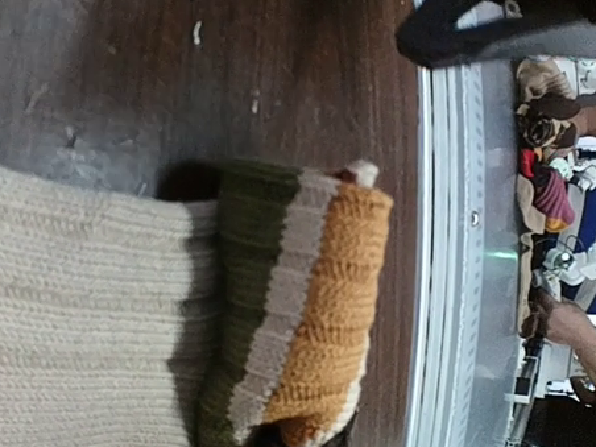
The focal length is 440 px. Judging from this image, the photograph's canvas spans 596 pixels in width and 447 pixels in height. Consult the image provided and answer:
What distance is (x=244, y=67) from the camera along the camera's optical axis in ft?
0.324

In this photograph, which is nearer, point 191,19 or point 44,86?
point 44,86

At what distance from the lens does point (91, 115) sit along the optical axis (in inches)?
2.66

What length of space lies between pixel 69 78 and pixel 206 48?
34 mm

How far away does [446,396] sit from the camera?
25.4 centimetres

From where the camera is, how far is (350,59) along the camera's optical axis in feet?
0.461

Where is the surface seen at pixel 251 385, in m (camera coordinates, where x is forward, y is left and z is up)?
(0.078, 0.009, -0.030)

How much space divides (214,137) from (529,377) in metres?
0.705

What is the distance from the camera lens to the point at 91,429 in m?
0.066

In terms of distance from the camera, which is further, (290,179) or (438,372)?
(438,372)

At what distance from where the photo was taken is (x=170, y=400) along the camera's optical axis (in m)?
0.079

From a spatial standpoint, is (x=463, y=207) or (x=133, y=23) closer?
(x=133, y=23)

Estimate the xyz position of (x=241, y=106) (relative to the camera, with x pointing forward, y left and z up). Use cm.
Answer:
(9.9, 1.3, 2.7)

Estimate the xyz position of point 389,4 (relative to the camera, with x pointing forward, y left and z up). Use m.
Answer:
(0.170, -0.039, 0.093)

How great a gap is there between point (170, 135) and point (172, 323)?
0.118 ft

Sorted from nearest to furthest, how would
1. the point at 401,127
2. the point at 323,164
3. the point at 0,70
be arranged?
the point at 0,70 → the point at 323,164 → the point at 401,127

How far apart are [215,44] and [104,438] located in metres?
0.082

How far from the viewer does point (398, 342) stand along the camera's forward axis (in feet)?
0.605

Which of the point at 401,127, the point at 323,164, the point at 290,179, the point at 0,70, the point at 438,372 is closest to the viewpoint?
the point at 0,70

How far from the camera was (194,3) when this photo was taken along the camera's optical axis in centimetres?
8.4

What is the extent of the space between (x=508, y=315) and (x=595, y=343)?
1.407 ft

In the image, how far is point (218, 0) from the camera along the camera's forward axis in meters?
0.090

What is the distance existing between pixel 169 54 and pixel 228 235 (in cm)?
3.7
